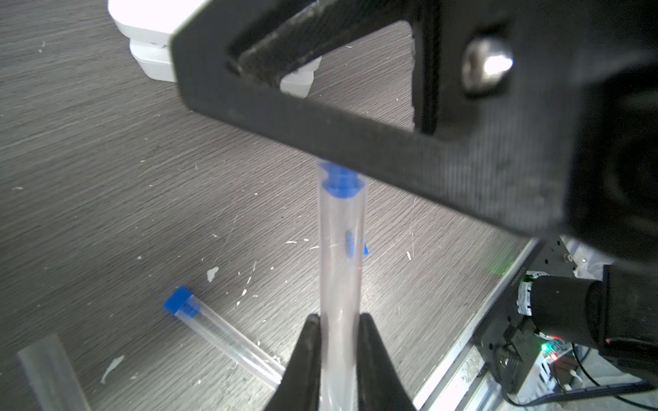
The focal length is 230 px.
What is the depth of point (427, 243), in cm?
26.1
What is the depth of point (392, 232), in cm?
24.7
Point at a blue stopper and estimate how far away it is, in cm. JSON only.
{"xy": [177, 304], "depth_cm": 15.9}
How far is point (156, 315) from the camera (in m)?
0.163
